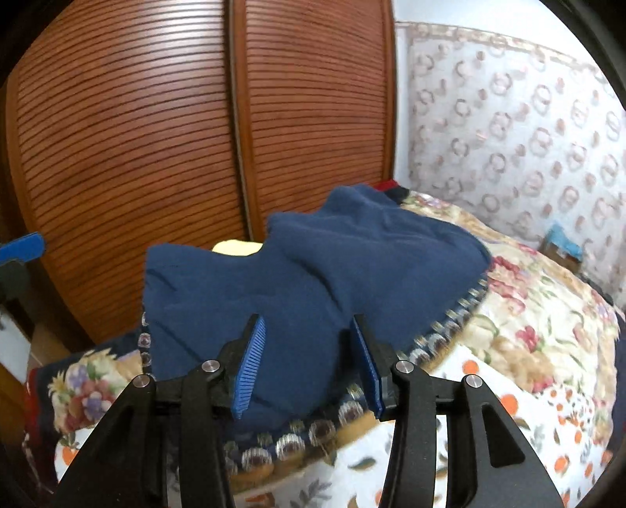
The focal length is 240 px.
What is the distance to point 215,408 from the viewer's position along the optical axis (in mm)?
62

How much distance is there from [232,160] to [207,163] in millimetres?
73

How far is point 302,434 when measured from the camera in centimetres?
10.4

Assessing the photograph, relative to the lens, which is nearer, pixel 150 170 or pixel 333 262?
pixel 333 262

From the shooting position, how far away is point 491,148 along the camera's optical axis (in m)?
1.21

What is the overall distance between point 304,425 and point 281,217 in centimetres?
18.2

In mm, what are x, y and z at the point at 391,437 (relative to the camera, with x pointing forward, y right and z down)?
(146, 69, 143)

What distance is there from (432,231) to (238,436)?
21.8 cm

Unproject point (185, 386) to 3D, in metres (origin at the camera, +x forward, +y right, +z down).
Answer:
(0.065, -0.040, 0.042)

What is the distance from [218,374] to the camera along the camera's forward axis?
0.240 ft

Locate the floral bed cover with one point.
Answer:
(528,332)

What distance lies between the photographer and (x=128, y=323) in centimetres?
57.2

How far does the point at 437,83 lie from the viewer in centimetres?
127.0

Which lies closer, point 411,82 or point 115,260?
point 115,260

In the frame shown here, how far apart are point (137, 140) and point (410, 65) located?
79.24 inches

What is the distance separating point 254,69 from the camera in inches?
19.05

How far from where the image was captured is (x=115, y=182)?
41.8cm

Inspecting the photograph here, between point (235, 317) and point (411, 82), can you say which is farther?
point (411, 82)
